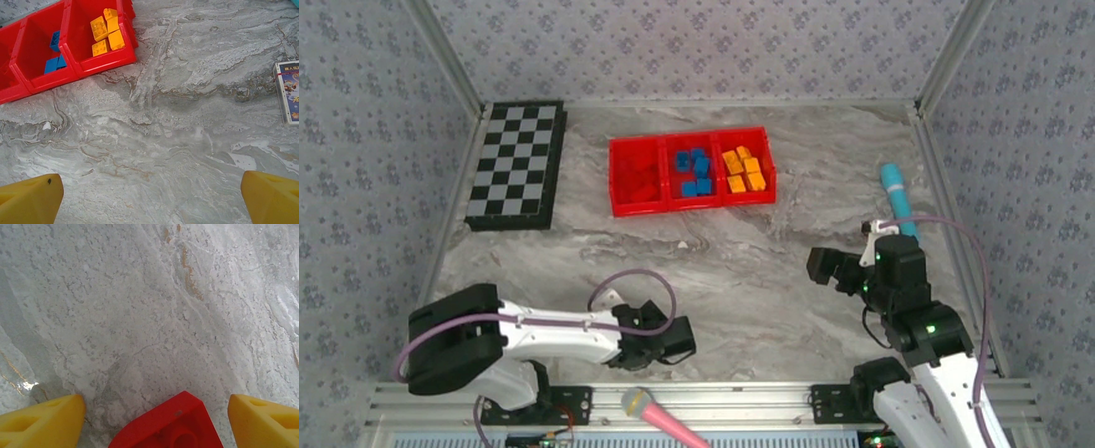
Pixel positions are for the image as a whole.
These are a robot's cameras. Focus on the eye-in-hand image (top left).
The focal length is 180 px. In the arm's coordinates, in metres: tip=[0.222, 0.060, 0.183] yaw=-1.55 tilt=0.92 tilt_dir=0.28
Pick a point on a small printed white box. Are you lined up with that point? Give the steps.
Small printed white box: pixel (287, 92)
Going straight down, the gripper lands at: (194, 190)
Gap right in the picture ≈ 0.132 m
Gap up in the picture ≈ 0.110 m
Picture right, in the arm's axes = (cos(yaw), sin(yaw)) = (cos(-1.55), sin(-1.55)) = (0.021, -1.000)
Picture up, in the arm's axes = (-sin(yaw), cos(yaw)) = (1.000, 0.021)
Move = gap right × picture right + gap up × picture up = 0.132 × (0.021, -1.000) + 0.110 × (1.000, 0.021) = (0.113, -0.130) m
New position = tip + move = (0.222, 0.060) + (0.113, -0.130) = (0.335, -0.070) m
Distance to move = √(0.113² + (-0.130)²) = 0.172 m
Lined up (within 0.02 m)? 0.172 ≥ 0.02, so no
